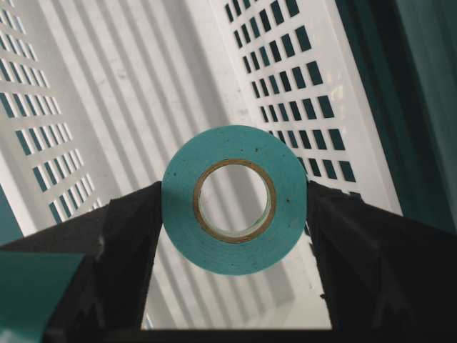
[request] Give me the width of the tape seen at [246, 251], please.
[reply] Approx. 4.7 centimetres
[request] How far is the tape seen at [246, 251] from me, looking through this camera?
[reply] Approx. 15.5 centimetres
